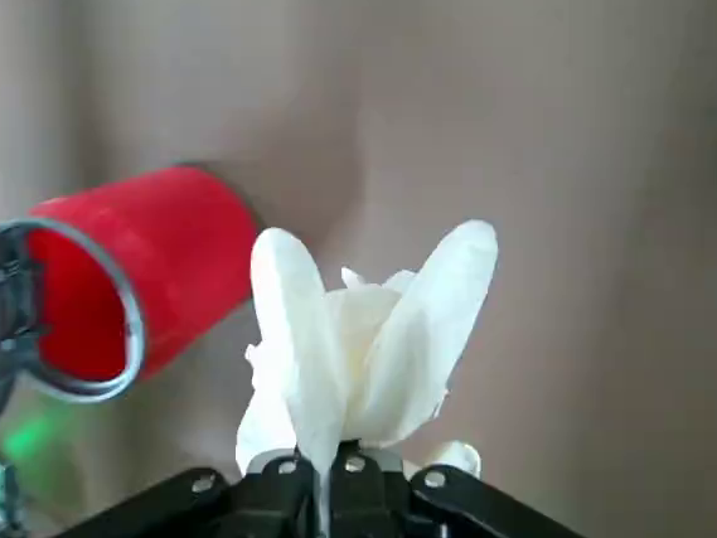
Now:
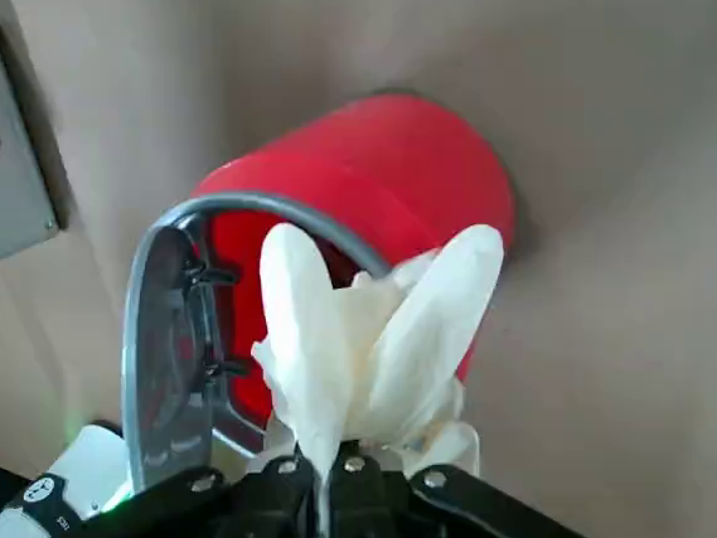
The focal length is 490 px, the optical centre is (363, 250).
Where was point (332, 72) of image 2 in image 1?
[152, 146]
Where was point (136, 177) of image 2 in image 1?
[7, 205]
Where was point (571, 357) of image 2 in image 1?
hidden
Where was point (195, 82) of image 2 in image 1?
[58, 141]
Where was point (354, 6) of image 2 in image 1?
[165, 107]
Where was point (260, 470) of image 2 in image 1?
on the gripper
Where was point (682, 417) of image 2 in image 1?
hidden
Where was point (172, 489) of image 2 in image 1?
on the gripper
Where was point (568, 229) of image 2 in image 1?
hidden
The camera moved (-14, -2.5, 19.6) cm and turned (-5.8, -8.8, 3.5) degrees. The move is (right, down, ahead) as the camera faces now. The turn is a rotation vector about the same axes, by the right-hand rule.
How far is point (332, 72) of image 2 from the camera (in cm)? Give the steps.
Match in image 1: (152, 146)
Lens distortion: small
Corrected for the turn = (152, 146) rotated by (5.8, 8.8, -3.5) degrees = (225, 110)
Disparity in x = 225 - 332 = -107 px
Pixels from centre = 225 - 363 = -138 px
Depth = (focal length · move right - pixels from centre · move ahead) / disparity = (490 · (-14) - (-138) · 19.6) / (-107) = (-6860 - (-2704.8)) / (-107) = -4155.2 / (-107) = 38.8 cm
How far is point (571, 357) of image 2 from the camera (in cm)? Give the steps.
Match in image 1: hidden, so can't triangulate
Depth by eye ≈ 40.6 cm
